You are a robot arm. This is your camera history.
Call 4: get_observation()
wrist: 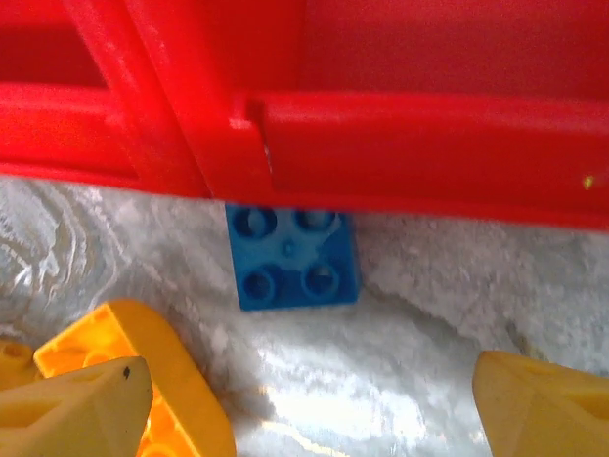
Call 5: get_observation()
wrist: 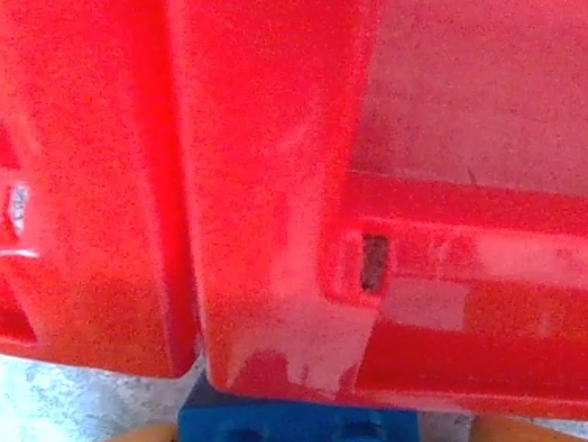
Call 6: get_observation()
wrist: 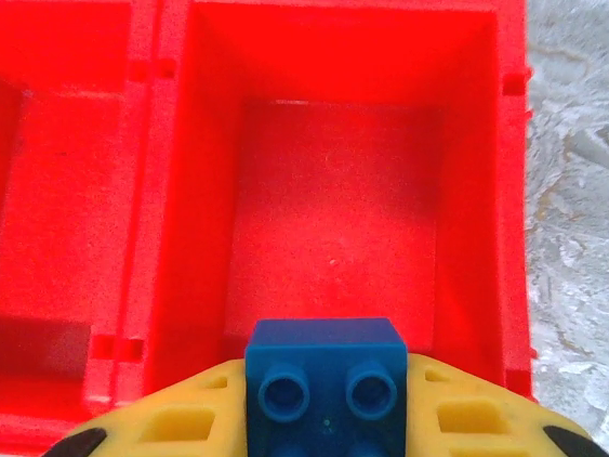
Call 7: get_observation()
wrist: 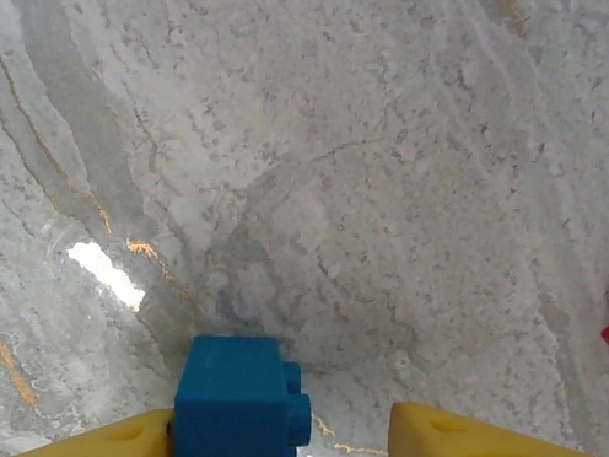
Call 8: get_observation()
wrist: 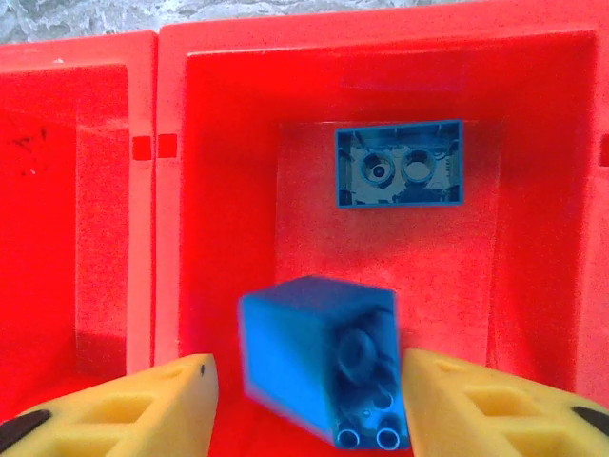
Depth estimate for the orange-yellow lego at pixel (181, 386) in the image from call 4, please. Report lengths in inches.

4.4 in.

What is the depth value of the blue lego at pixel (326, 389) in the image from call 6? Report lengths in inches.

3.0 in.

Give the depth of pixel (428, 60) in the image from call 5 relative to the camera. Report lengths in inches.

3.8 in.

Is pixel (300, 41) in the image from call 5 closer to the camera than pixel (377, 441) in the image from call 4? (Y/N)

Y.

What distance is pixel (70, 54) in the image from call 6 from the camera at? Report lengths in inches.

6.9 in.

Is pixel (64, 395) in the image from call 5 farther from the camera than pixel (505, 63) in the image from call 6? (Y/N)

N.

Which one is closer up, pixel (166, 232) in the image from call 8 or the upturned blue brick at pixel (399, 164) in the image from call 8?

Pixel (166, 232) in the image from call 8.

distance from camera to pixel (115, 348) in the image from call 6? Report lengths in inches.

5.0 in.

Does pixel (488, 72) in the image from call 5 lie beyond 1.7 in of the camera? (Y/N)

Y.

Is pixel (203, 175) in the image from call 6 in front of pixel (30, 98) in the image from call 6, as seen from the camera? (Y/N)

Y.

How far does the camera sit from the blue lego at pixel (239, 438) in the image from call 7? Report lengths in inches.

3.0 in.

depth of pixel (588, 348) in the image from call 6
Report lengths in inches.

7.4 in.

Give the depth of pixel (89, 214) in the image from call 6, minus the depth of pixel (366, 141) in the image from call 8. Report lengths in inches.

2.8 in.

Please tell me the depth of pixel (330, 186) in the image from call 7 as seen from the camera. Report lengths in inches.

4.2 in.

